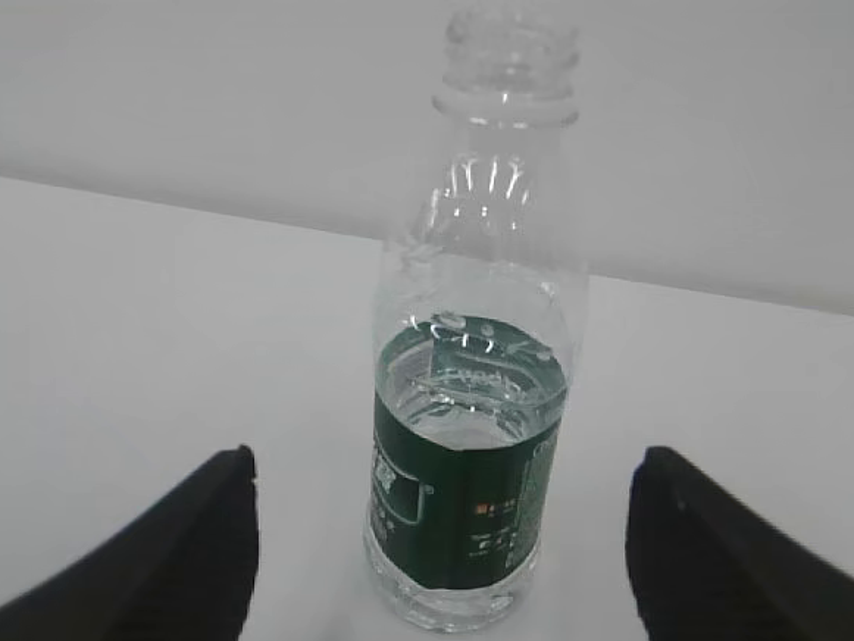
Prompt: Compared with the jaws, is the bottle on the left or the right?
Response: right

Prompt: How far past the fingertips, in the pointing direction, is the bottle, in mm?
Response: 68

